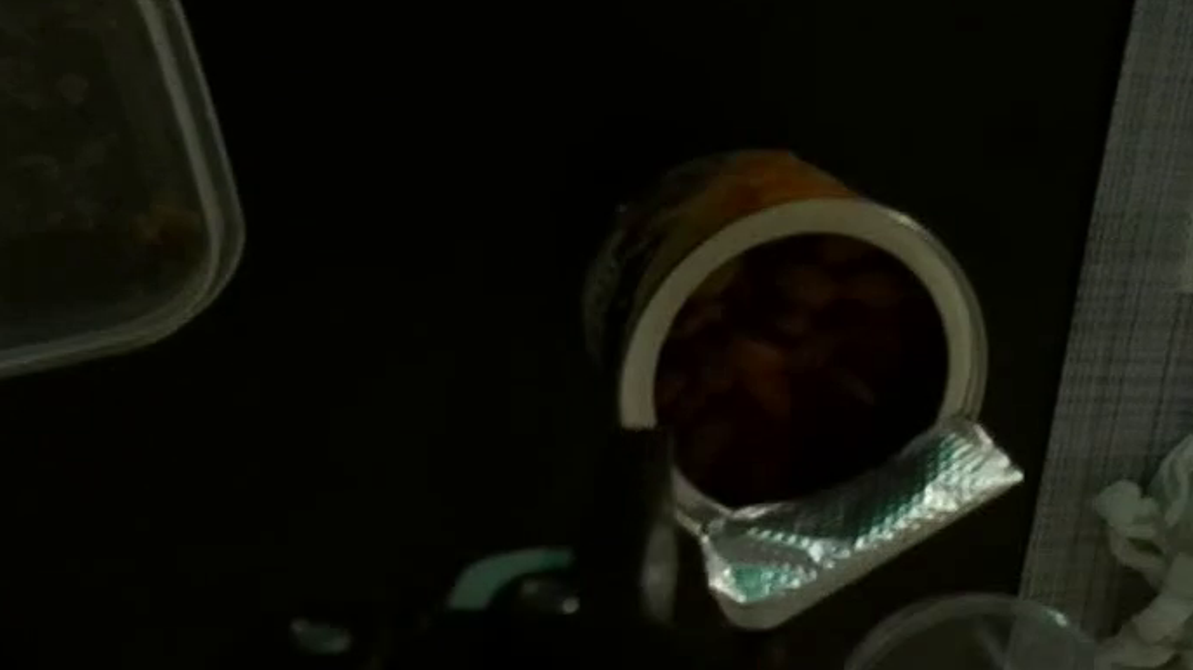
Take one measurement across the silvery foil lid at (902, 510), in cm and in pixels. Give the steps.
True size ≈ 7.6 cm
Endpoints: (706, 573), (1021, 472)
Apparent size = √((1021 - 706)² + (573 - 472)²) = 331 px
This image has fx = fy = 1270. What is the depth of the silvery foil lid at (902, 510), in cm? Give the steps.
Distance = focal length · true size / apparent size = 1270 · 7.6 / 331 = 29.2 cm
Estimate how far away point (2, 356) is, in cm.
25.9
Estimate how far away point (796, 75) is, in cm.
32.2
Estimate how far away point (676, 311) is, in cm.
26.7
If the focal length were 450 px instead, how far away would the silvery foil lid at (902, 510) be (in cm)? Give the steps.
Distance = focal length · true size / apparent size = 450 · 7.6 / 331 = 10.3 cm
